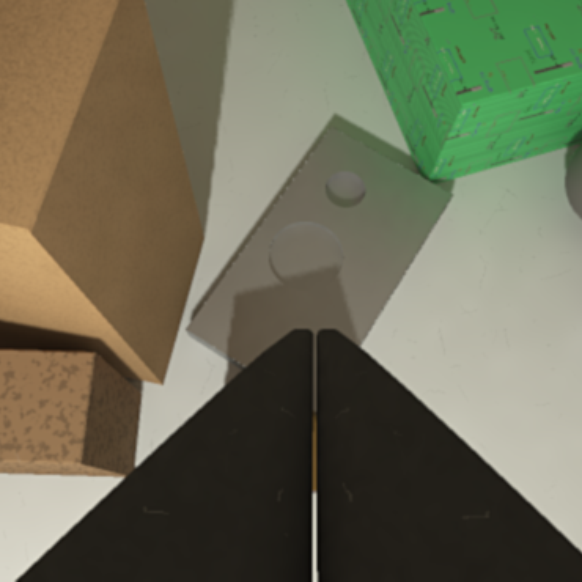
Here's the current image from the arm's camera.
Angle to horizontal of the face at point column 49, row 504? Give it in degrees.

0 degrees

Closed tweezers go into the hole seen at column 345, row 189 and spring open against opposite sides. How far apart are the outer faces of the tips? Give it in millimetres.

25 millimeters

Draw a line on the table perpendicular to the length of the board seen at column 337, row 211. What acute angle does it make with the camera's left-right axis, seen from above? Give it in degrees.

28 degrees

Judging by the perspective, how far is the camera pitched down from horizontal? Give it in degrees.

72 degrees

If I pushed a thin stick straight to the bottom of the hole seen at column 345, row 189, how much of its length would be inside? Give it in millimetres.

9 millimeters

